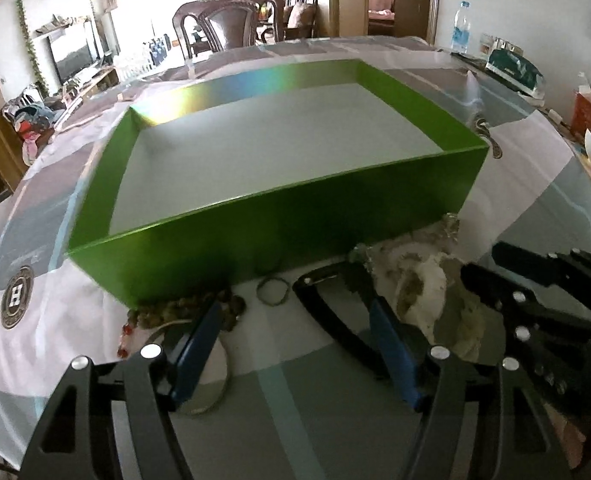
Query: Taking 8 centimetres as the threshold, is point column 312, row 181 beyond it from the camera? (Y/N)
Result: Y.
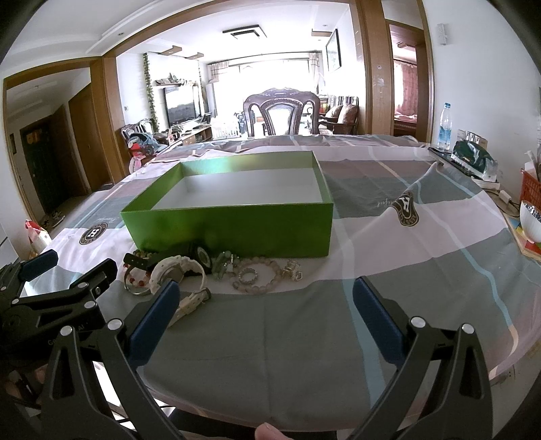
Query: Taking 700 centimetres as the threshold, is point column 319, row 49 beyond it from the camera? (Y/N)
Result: N.
